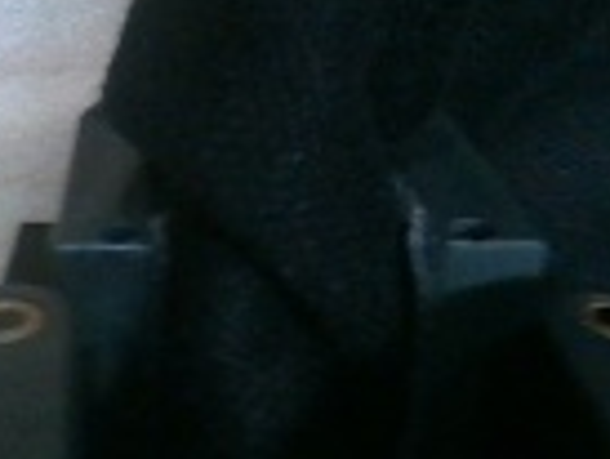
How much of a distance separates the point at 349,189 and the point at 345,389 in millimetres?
16

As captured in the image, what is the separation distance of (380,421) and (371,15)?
0.033 meters

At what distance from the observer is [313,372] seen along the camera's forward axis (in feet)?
0.262

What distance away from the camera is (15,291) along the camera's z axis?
0.245ft

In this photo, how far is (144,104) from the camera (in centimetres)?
8.1

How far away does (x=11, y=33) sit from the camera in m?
0.114

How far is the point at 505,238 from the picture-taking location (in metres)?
0.080

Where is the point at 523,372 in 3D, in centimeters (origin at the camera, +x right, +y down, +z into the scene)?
(1.6, 1.1, 7.9)

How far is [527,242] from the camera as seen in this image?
0.080 metres

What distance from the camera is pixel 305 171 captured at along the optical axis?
3.06 inches

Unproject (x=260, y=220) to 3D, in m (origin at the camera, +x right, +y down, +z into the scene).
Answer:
(-0.004, -0.001, 0.077)

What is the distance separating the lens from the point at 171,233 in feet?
0.266

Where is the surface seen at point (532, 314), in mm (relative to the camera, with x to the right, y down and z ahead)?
(17, 6, 79)

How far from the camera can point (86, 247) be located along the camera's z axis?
0.077m

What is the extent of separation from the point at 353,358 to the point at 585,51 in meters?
0.059

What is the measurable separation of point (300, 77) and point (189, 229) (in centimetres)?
1.5
